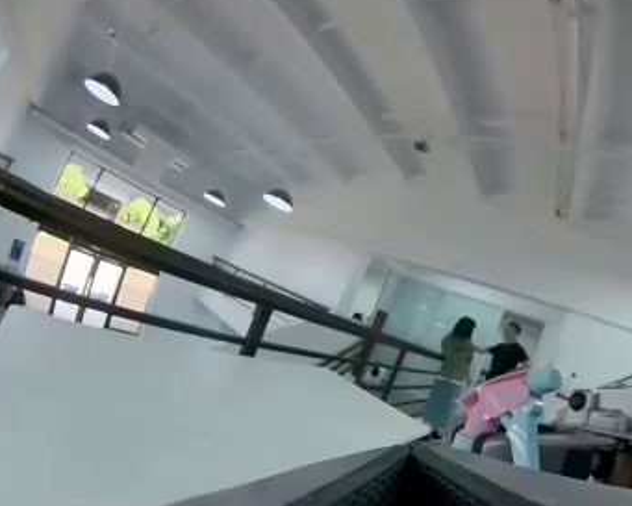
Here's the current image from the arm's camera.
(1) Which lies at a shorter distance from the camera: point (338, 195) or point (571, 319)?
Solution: Point (571, 319)
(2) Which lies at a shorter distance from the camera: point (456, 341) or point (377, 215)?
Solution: Point (456, 341)
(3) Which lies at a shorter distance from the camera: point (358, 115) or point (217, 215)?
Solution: Point (358, 115)
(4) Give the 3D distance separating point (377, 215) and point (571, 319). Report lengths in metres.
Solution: 3.93 m
